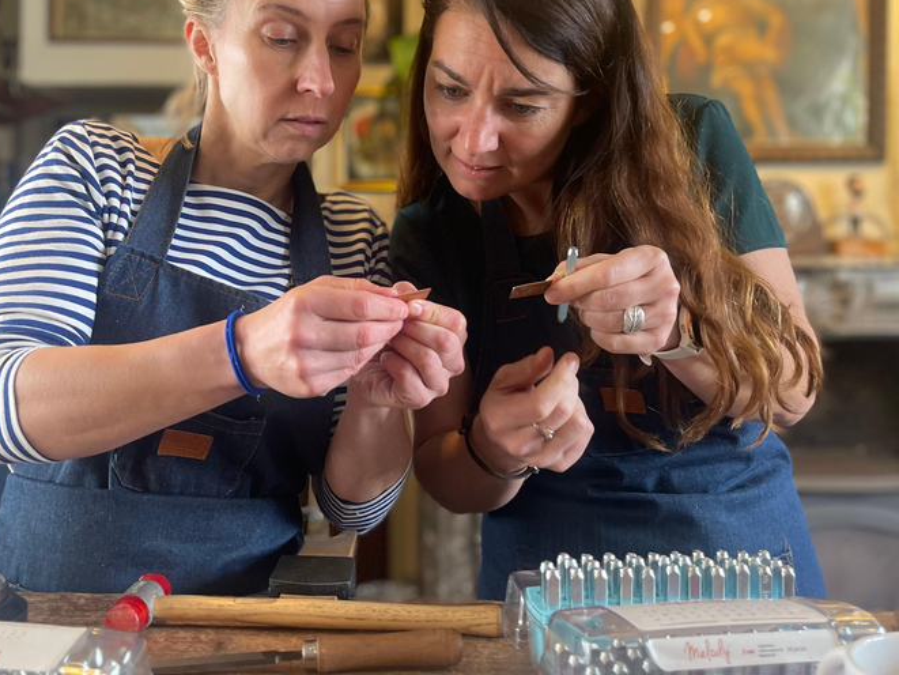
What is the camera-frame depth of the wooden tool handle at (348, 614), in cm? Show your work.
Edges: (154, 608), (502, 621)
True size across the line of sight: about 34.3 cm
Size in the image = sqrt((502 - 154)^2 + (621 - 608)^2) = 348 px
Focal length: about 860 px
Depth = focal length * true size / size in the image = 860 * 34.3 / 348 = 84.8 cm
